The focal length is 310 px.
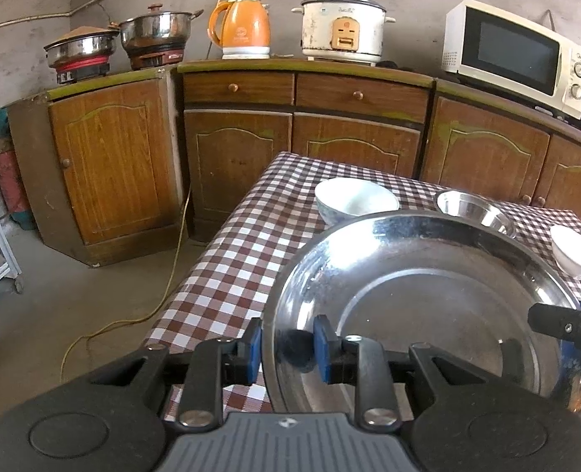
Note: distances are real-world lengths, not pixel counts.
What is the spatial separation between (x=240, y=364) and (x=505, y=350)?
16.6cm

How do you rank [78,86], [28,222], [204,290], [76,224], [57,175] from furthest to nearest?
[28,222]
[76,224]
[57,175]
[78,86]
[204,290]

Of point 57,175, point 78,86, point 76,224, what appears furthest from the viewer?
point 76,224

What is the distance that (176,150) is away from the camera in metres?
1.00

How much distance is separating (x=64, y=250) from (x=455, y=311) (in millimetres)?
1388

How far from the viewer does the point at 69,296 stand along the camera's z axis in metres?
0.91

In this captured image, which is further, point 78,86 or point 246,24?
point 246,24

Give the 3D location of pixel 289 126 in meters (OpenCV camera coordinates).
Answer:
(-0.004, -0.320, 0.873)

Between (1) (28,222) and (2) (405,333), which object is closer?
(2) (405,333)

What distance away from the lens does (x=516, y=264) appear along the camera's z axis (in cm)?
18.0

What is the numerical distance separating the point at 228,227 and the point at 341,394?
14.53 inches

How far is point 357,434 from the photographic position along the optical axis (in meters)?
0.05

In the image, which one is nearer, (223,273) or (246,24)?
(223,273)

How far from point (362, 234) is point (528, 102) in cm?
93.0

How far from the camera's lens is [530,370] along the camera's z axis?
0.13m

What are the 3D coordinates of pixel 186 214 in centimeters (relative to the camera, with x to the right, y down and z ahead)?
(-39.6, -8.5, 114.5)

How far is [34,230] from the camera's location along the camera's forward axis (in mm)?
1236

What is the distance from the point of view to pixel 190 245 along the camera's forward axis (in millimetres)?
1176

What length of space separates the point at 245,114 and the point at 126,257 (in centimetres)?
69.9

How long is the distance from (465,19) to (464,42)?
77 millimetres

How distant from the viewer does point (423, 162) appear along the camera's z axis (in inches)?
32.63

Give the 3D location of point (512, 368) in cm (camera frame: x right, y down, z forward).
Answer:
(13.7, 7.9, 14.2)

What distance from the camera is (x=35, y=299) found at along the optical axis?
0.87 meters
